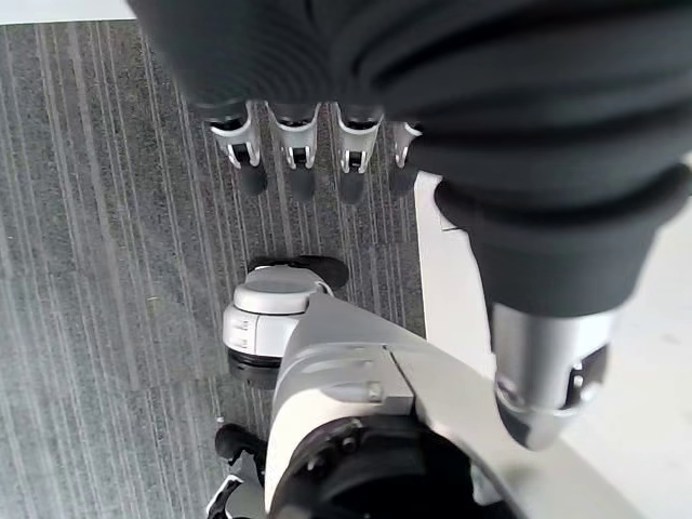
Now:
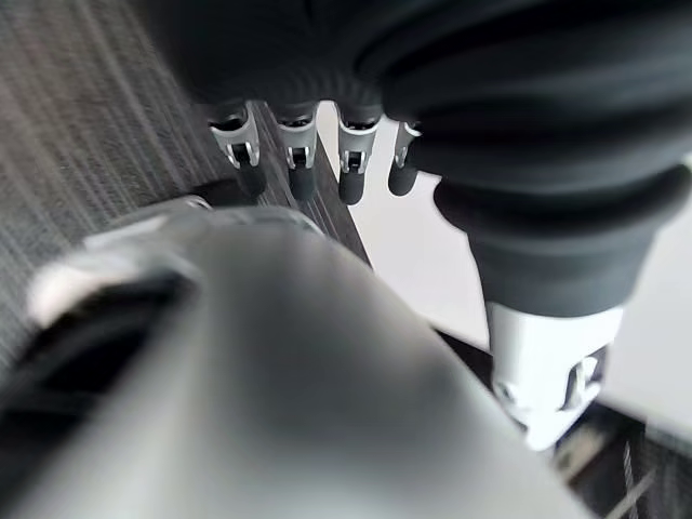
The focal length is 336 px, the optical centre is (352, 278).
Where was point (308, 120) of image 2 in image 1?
on the gripper
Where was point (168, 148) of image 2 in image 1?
[293, 220]
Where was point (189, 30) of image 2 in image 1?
on the gripper
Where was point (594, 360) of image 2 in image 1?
on the gripper
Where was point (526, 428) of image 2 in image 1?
on the gripper
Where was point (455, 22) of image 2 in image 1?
on the gripper
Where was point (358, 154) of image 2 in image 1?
on the gripper
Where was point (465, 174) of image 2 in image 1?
on the gripper
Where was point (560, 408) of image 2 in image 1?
on the gripper
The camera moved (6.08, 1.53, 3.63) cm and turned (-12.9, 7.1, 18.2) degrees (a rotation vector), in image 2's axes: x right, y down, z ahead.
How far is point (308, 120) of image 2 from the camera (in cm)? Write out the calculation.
In image 1: it moves with the camera, so can't triangulate
Depth by eye ≈ 13.1 cm
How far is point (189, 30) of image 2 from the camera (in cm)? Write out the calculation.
In image 1: it moves with the camera, so can't triangulate
Depth by eye ≈ 6.7 cm
